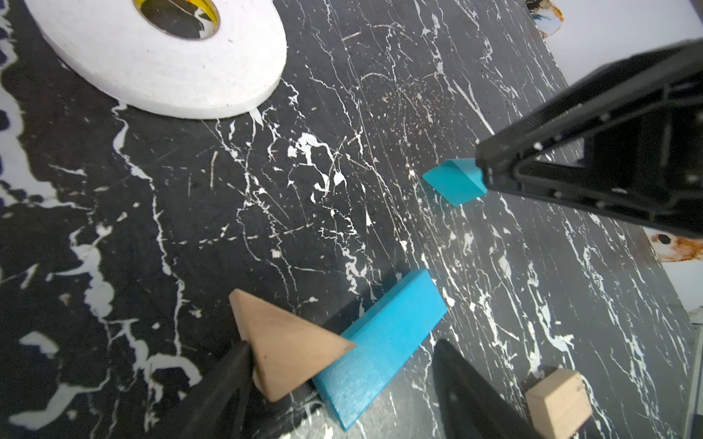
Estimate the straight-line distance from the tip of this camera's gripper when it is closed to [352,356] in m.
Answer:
0.03

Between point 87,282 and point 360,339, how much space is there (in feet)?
0.39

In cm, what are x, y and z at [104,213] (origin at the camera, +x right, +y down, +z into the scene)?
(-10.3, 0.0, 10.5)

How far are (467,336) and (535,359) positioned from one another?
8.3cm

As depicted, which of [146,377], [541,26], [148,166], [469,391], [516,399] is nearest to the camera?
[469,391]

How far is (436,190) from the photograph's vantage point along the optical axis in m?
0.21

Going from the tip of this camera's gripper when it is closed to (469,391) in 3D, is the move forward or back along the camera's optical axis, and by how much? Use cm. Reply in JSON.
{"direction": "back", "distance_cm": 2.9}

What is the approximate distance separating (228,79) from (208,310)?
0.12 meters

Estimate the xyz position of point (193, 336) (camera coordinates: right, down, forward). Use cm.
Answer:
(-6.6, 5.0, 10.8)

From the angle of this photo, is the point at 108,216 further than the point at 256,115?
No

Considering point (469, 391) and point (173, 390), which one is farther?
point (173, 390)

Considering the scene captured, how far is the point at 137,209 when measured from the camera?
11.1cm

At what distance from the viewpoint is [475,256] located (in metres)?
0.21

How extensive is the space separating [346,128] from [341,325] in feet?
0.41

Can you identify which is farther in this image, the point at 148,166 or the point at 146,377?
the point at 148,166

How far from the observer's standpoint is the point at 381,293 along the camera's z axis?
0.16m

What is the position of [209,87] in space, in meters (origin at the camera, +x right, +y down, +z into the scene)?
(-0.072, -0.064, 0.132)

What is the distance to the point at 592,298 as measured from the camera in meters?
0.28

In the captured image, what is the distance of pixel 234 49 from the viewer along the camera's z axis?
145mm

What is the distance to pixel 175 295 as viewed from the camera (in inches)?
4.28

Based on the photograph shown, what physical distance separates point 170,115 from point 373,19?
0.20 m

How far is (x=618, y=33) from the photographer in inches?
17.40

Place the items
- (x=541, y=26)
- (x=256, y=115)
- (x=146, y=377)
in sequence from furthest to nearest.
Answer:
(x=541, y=26)
(x=256, y=115)
(x=146, y=377)

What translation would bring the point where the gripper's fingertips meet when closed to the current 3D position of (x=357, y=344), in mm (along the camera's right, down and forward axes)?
(7, 11, 28)

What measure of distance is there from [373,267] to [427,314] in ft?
0.14

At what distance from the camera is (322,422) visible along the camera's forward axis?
12.1 cm

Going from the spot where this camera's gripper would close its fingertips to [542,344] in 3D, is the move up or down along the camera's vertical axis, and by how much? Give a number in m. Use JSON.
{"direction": "down", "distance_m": 0.057}
